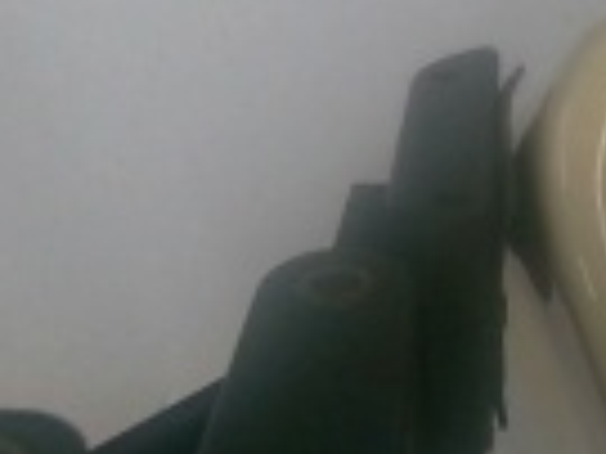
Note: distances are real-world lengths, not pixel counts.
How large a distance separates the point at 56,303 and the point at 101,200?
0.79 inches

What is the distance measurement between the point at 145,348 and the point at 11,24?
2.57 inches

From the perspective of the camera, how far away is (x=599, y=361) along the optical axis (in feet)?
0.249

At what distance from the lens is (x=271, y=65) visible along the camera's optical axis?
18.8 cm

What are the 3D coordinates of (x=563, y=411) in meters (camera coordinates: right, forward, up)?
(0.048, 0.180, -0.034)

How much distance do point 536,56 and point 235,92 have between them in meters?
0.058

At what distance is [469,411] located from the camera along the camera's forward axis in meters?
0.078

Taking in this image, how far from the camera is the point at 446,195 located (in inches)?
3.19

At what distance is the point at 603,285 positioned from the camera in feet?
0.243

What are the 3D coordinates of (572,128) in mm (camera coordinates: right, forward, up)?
(21, 73, 7)

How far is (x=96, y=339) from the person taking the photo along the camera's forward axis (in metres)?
0.191

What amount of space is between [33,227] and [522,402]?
0.095m

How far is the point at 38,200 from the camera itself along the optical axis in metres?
0.193

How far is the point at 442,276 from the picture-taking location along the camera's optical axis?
7.8cm

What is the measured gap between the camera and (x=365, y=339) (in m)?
0.069

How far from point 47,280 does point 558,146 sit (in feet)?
0.446

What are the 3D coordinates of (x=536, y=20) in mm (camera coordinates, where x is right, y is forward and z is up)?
(45, 182, 40)

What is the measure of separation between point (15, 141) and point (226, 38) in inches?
1.68
